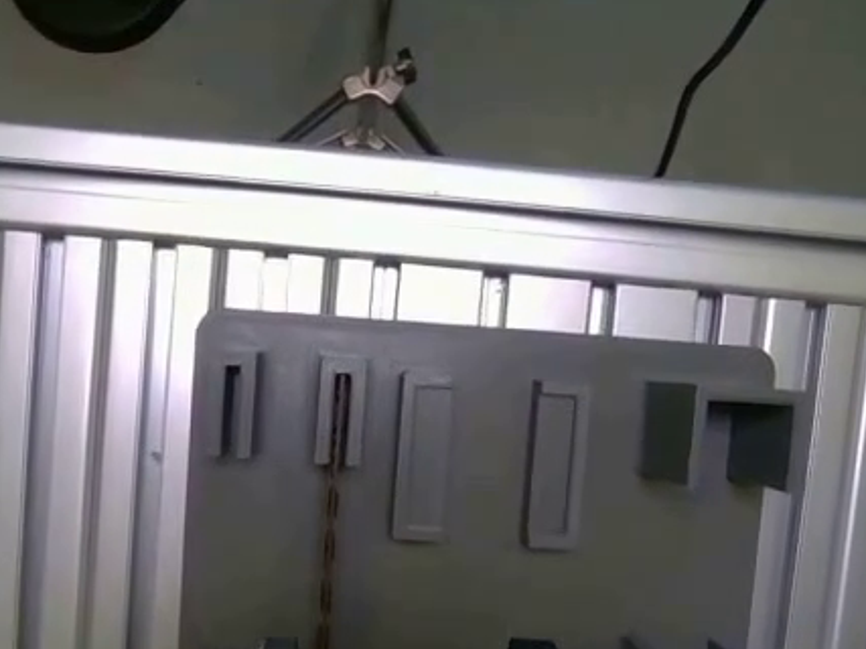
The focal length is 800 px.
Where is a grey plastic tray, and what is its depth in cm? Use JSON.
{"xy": [546, 485], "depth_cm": 28.0}
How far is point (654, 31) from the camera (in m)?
1.06
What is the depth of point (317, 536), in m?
0.28
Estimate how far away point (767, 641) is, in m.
0.30
